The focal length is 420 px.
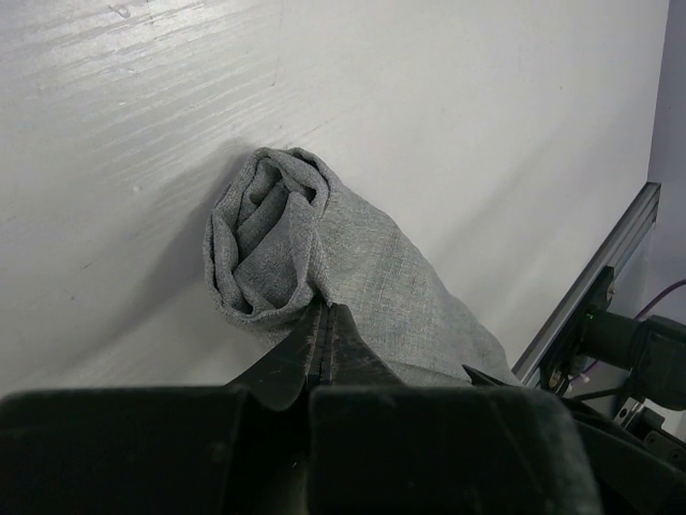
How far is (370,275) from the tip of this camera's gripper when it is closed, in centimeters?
5.6

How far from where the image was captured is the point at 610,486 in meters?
0.172

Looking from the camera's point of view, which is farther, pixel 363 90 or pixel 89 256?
pixel 363 90

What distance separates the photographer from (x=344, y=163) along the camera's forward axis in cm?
20.4

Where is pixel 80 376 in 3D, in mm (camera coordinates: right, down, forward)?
(-93, 39, 145)

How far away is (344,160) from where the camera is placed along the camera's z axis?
0.669ft

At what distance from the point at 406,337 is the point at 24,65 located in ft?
0.574

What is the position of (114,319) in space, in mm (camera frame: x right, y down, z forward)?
(-82, 20, 148)

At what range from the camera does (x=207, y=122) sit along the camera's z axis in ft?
0.504

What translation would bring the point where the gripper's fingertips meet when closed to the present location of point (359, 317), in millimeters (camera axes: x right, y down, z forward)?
(12, 9, 46)

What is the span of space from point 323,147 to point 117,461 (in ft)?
0.579

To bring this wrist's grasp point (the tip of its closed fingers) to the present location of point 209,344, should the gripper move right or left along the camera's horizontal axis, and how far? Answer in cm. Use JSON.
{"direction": "left", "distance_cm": 5.2}

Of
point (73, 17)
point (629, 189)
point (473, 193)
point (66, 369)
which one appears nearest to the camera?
point (73, 17)

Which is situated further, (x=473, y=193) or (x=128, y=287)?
(x=473, y=193)

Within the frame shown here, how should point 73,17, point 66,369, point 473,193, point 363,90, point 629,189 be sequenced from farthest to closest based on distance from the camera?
point 629,189, point 473,193, point 363,90, point 66,369, point 73,17

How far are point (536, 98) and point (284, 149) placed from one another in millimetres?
238

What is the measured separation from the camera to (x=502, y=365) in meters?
0.258

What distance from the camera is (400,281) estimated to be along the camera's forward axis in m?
0.209

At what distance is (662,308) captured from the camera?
762 mm

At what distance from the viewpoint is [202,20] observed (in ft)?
0.470

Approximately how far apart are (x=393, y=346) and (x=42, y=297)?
0.462 ft

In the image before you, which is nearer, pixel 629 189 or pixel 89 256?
pixel 89 256

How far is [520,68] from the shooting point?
29.5 cm

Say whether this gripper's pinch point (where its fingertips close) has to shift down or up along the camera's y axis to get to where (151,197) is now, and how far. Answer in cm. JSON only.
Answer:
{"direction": "up", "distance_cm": 3.9}

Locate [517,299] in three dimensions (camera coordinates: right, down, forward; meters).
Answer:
(0.161, 0.034, 0.394)

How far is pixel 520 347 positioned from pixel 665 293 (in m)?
0.497

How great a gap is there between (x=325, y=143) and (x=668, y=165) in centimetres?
66.3
